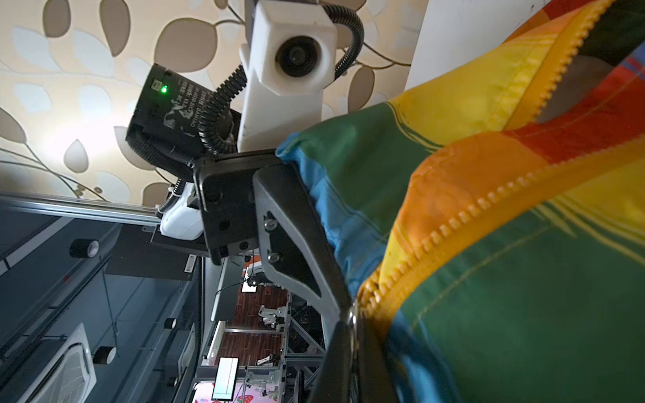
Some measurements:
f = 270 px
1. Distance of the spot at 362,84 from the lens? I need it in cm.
Around 63.4 cm.
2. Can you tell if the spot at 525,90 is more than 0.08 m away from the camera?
Yep.
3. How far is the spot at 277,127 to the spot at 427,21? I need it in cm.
Around 48.0 cm.
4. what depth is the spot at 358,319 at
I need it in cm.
Around 9.0 cm.
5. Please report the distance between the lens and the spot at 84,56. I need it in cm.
Around 60.4 cm.
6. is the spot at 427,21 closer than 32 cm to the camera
Nope.
